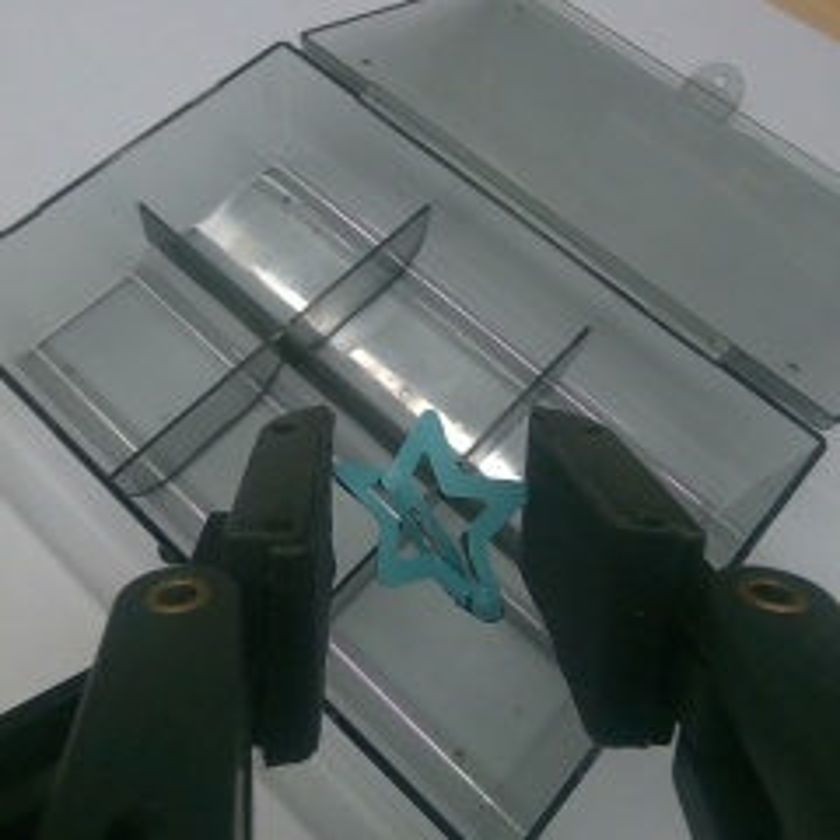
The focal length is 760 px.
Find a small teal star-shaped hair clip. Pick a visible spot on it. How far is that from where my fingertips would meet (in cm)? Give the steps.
Where the fingertips would meet: at (409, 464), depth ≈ 11.2 cm
Small teal star-shaped hair clip: at (446, 558), depth ≈ 8.8 cm
Forward = object depth - fingertip depth = 8.8 - 11.2 = -2.4 cm
Right of the fingertips ≈ 0.2 cm
Down from the fingertips ≈ 0.9 cm
Straight-line distance = √(forward² + right² + down²) = √((-2.4)² + 0.2² + 0.9²) = 2.6 cm
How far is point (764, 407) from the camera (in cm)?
20.9
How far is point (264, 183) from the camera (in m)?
0.25
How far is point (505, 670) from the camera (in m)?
0.19
